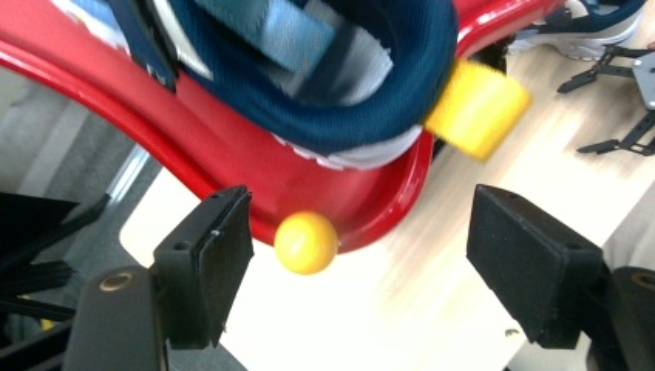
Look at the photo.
**Question:** which is deeper pixel 115,248 or pixel 496,354
Reply in plain English.
**Answer:** Between pixel 115,248 and pixel 496,354, the one lying at greater depth is pixel 115,248.

**Question:** What's the z-distance of pixel 575,280 from the camera? Report lengths in millimetres. A rough figure will do. Reply in plain English.
**Answer:** From the viewpoint of this photo, pixel 575,280 is 67 millimetres away.

**Question:** How far does the camera sit from pixel 614,249? Report lengths in millimetres. A rough figure will do. Reply in plain English.
**Answer:** The scene depth at pixel 614,249 is 542 millimetres.

**Question:** Tell me the distance from the viewpoint to pixel 3,172. Report lengths in millimetres. A rough figure will do. Reply in plain English.
**Answer:** Seen from the camera, pixel 3,172 lies at a depth of 1425 millimetres.

**Question:** Assess if pixel 468,14 is at a larger distance from the camera than pixel 13,107.
**Answer:** no

**Question:** What's the length of the vector from pixel 13,107 to pixel 496,354? Report lengths in millimetres. A rough figure will do. Reply in plain English.
**Answer:** The actual distance between pixel 13,107 and pixel 496,354 is close to 1942 millimetres.

**Question:** Pixel 3,172 and pixel 115,248: distance? Report lengths in millimetres. A rough figure will do. Reply in plain English.
**Answer:** The actual distance between pixel 3,172 and pixel 115,248 is close to 660 millimetres.

**Question:** Give me the direct distance from pixel 614,249 to pixel 468,14. Report lengths in millimetres. A rough figure will do. Reply in plain English.
**Answer:** The distance of pixel 614,249 from pixel 468,14 is about 566 millimetres.

